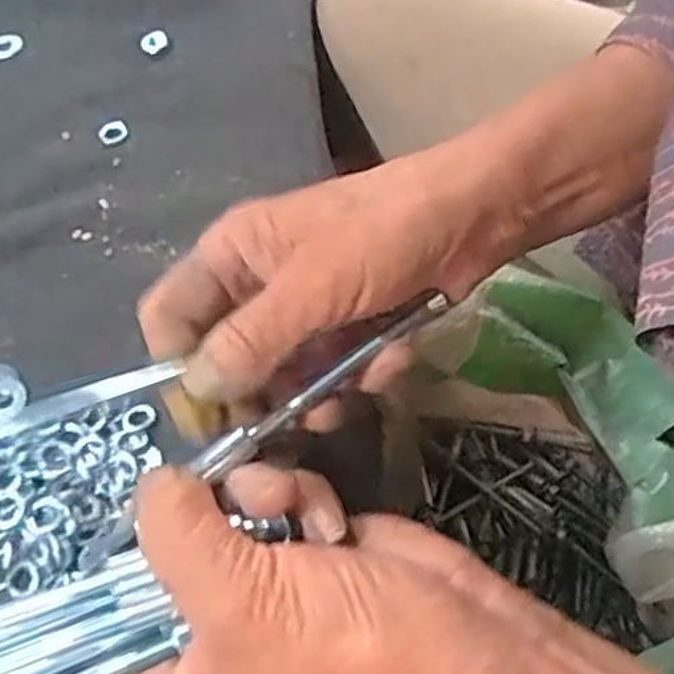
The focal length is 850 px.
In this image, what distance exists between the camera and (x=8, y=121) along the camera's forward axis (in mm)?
462

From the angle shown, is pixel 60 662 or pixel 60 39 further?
pixel 60 39

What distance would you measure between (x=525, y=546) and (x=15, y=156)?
0.421 metres

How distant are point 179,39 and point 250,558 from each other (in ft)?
1.069

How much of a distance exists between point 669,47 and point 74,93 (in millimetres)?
307

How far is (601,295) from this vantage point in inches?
17.76

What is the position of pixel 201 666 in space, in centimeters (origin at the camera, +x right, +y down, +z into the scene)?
(-3.6, 9.1, 25.0)

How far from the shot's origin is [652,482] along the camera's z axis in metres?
0.440

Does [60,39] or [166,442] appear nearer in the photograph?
[166,442]

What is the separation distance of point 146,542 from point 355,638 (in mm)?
66

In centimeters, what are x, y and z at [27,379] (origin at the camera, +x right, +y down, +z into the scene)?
(-13.2, 1.7, 39.3)

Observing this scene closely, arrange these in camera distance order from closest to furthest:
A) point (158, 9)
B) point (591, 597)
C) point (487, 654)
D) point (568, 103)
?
1. point (487, 654)
2. point (568, 103)
3. point (158, 9)
4. point (591, 597)

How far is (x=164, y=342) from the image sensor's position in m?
0.307

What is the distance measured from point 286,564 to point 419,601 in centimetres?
3.9

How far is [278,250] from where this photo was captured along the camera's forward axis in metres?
0.287

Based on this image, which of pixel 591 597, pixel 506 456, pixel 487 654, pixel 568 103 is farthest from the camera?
pixel 506 456

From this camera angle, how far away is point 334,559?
25.0 cm

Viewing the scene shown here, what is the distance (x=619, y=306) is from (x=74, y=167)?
0.293m

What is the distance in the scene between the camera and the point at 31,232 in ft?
1.389

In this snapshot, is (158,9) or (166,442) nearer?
(166,442)

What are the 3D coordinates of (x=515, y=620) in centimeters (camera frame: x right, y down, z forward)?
(5.2, 8.2, 24.7)

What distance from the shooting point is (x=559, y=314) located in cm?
44.6

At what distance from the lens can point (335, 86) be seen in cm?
45.7
